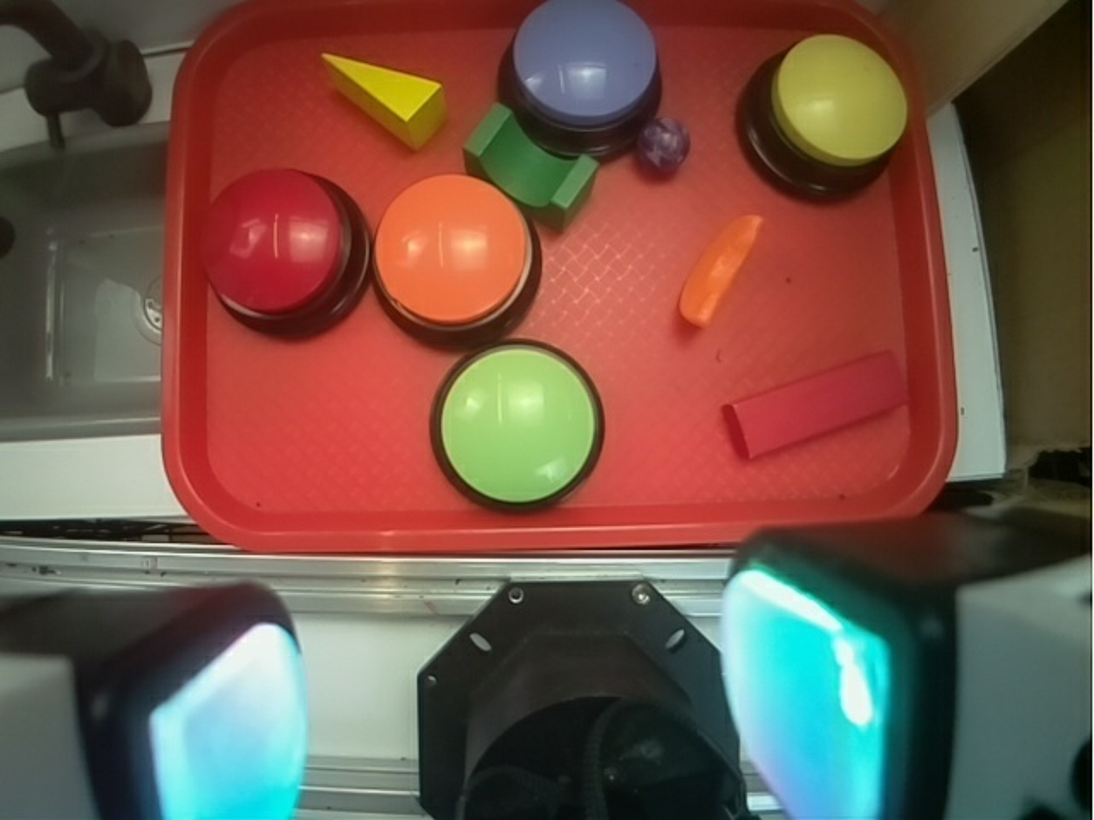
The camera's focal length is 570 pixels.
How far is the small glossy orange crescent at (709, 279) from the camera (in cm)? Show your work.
Real size ~ 6.1 cm
Endpoints: (685, 321), (747, 215)
Size in the image = sqrt((747 - 685)**2 + (321 - 215)**2) = 123 px
Depth = focal length * real size / size in the image = 570 * 6.1 / 123 = 28.3 cm
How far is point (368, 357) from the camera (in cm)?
29.5
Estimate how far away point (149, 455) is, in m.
0.290
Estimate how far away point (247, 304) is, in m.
0.272
